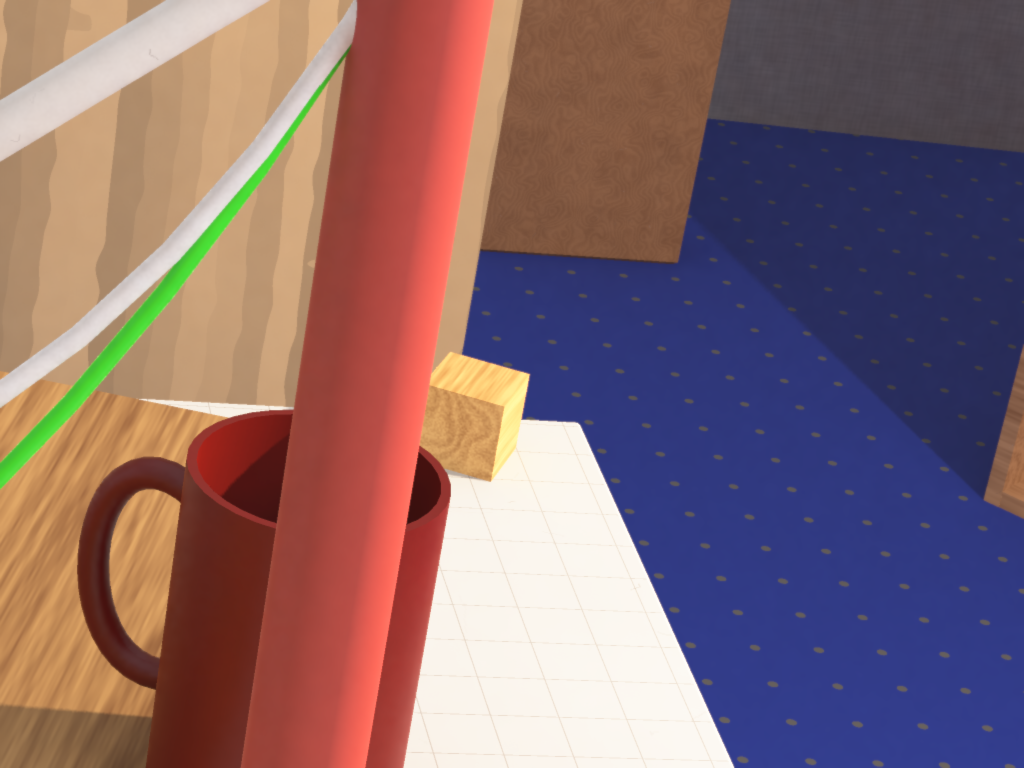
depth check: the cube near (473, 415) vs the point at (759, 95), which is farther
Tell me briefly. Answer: The more distant is the point at (759, 95).
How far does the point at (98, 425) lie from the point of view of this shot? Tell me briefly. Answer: Estimated at 117.5 centimeters.
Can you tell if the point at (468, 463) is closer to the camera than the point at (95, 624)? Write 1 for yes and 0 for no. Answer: 0
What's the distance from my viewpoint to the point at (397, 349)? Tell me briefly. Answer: The camera is 59.5 centimeters from the point at (397, 349).
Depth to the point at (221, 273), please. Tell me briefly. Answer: The depth is 145.0 centimeters.
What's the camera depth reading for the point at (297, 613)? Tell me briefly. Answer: The camera is 62.0 centimeters from the point at (297, 613).
